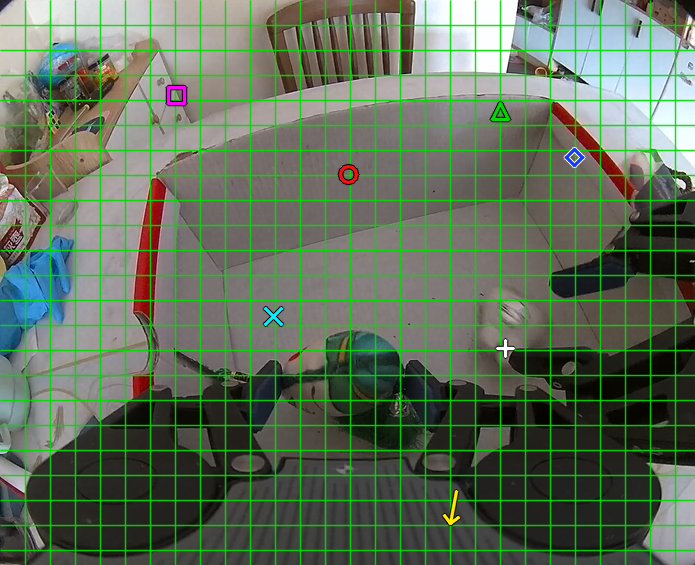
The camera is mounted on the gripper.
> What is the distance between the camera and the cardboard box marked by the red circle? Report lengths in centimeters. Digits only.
20.6
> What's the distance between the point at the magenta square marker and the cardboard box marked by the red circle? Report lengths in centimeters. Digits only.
93.7
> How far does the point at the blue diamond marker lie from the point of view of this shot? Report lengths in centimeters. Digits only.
17.2
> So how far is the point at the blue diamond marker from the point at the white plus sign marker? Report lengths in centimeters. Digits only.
14.3
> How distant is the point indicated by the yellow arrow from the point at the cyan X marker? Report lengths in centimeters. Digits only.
20.1
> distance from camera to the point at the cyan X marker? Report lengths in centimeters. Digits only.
23.0
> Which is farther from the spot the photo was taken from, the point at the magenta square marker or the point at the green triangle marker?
point at the magenta square marker
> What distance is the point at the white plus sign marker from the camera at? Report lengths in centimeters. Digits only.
18.0
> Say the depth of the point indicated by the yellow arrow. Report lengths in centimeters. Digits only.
4.1
